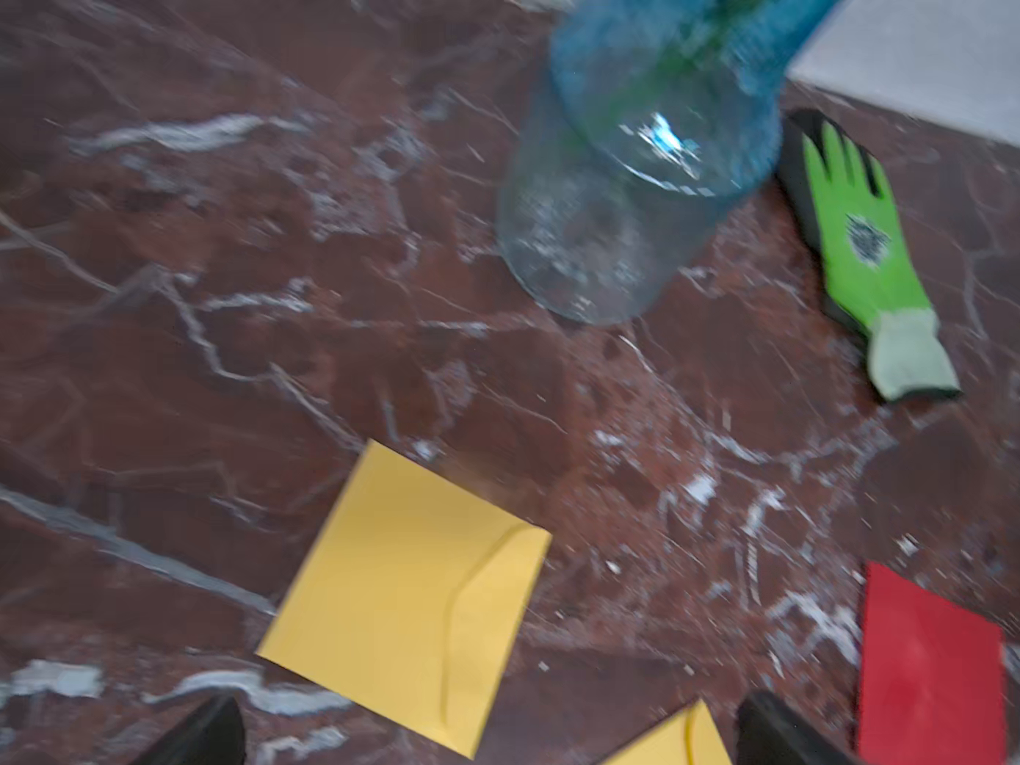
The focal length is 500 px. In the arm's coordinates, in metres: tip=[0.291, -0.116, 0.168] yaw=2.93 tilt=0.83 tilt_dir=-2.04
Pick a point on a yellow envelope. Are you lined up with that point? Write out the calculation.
Yellow envelope: at (396, 622)
Where the gripper would land, going straight down: (402, 657)
Error right in the image ≈ -0.003 m
Error up in the image ≈ 0.016 m
Image right, in the arm's axes = (cos(yaw), sin(yaw)) = (cos(2.93), sin(2.93)) = (-0.978, 0.210)
Image up, in the arm's axes = (-sin(yaw), cos(yaw)) = (-0.210, -0.978)
Move = error right * image right + error up * image up = -0.003 * (-0.978, 0.210) + 0.016 * (-0.210, -0.978) = (0.000, -0.016) m
New position = tip + move = (0.291, -0.116) + (0.000, -0.016) = (0.291, -0.132) m
Length of the move = sqrt(0.000^2 + (-0.016)^2) = 0.016 m
Lined up (within 0.02 m)? 0.016 < 0.02, so yes
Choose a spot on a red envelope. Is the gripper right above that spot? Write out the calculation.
Red envelope: at (930, 674)
Where the gripper would land, going straight down: (402, 657)
Error right in the image ≈ 0.326 m
Error up in the image ≈ -0.014 m
Image right, in the arm's axes = (cos(yaw), sin(yaw)) = (cos(2.93), sin(2.93)) = (-0.978, 0.210)
Image up, in the arm's axes = (-sin(yaw), cos(yaw)) = (-0.210, -0.978)
Move = error right * image right + error up * image up = 0.326 * (-0.978, 0.210) + (-0.014) * (-0.210, -0.978) = (-0.316, 0.082) m
New position = tip + move = (0.291, -0.116) + (-0.316, 0.082) = (-0.025, -0.034) m
Length of the move = sqrt((-0.316)^2 + 0.082^2) = 0.326 m
Lined up (within 0.02 m)? 0.326 >= 0.02, so no
